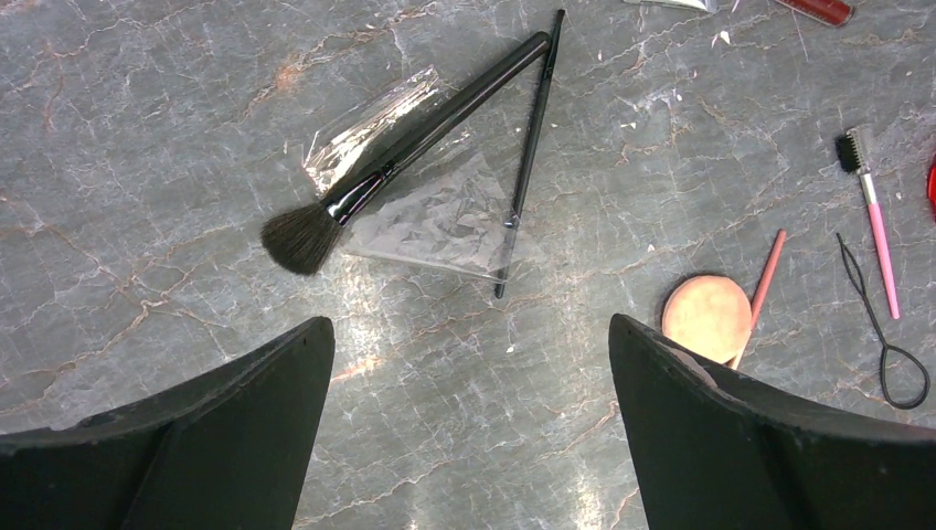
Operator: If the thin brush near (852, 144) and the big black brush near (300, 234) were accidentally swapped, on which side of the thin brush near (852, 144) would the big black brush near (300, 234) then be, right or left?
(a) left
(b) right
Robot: (b) right
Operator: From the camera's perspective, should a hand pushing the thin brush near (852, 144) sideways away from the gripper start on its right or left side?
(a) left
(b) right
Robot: (a) left
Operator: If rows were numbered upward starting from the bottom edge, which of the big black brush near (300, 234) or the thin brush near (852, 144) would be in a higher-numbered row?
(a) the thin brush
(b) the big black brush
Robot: (a) the thin brush
